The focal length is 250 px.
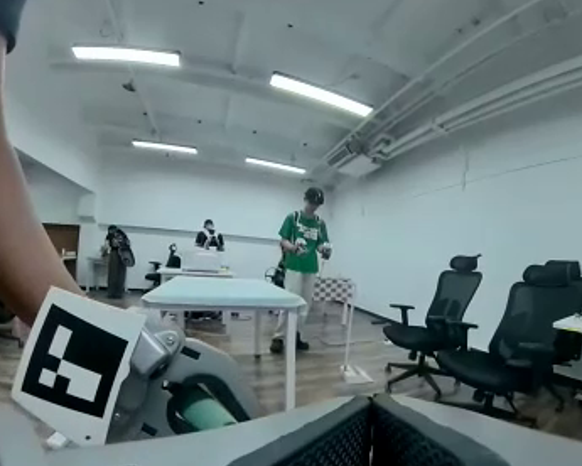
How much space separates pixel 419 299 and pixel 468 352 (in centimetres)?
220.2

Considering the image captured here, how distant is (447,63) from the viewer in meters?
2.486

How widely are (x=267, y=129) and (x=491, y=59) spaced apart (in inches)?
157.08

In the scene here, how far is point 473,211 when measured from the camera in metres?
2.572

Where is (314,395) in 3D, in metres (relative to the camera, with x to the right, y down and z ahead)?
(0.112, 1.166, 1.625)

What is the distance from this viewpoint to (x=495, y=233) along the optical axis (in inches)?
87.71

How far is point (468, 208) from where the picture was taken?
265.6 centimetres

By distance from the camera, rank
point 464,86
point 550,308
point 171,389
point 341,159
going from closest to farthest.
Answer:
1. point 171,389
2. point 550,308
3. point 464,86
4. point 341,159

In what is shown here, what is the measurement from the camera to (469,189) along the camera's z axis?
267.5cm

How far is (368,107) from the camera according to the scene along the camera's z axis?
2.837 m

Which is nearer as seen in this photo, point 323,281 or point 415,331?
point 415,331

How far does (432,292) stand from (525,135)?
2338 mm

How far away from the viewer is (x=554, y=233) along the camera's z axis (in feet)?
5.075

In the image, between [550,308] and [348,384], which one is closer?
[550,308]

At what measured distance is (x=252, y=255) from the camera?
20.376 ft

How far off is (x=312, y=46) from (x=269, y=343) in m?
3.703

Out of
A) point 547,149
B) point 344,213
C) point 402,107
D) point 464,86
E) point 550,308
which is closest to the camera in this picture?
point 550,308

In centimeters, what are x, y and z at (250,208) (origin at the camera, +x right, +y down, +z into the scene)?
(-95.6, -57.7, 625.7)

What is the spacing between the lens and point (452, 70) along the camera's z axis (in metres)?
2.549

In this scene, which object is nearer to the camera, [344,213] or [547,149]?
[547,149]

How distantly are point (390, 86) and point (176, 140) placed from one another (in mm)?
4227

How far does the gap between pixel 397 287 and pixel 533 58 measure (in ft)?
12.108

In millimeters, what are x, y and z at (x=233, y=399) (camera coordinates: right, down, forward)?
(-57, 138, 197)
